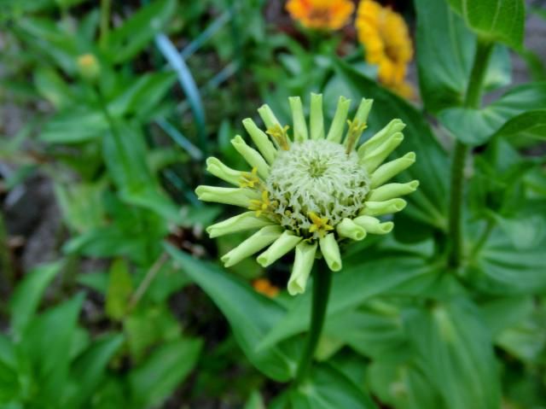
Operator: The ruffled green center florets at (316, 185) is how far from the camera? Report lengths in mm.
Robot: 189 mm.
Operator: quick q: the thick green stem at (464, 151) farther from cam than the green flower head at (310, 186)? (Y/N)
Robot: Y.
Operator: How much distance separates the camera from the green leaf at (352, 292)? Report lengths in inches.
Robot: 9.4 in.
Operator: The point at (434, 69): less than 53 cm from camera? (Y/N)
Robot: Y.
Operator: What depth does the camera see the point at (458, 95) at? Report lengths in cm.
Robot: 24.3 cm.
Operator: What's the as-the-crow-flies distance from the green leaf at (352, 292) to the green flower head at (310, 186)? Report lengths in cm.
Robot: 6.0 cm.
